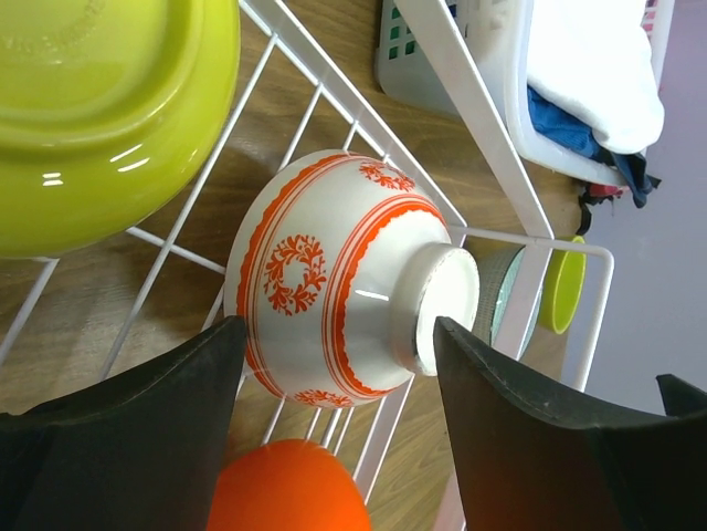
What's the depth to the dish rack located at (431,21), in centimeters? 12.4 centimeters
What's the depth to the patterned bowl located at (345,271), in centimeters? 13.9 centimeters
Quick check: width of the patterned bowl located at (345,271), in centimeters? 8.1 centimeters
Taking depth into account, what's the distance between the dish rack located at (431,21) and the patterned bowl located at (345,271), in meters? 0.078 meters
